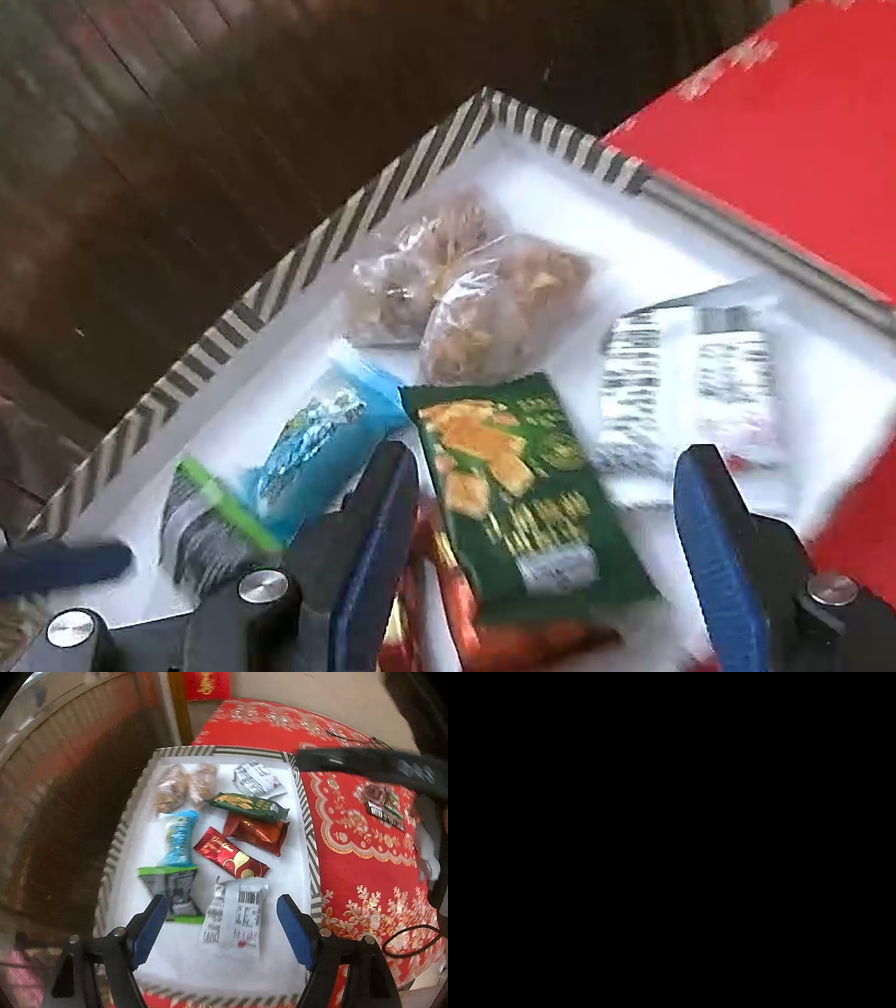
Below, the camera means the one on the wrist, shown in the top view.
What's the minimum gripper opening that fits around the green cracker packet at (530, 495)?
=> Roughly 4.8 cm.
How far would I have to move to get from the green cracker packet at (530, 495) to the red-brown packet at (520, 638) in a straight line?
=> Roughly 4.1 cm.
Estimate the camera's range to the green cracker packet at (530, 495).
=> Roughly 18.7 cm.
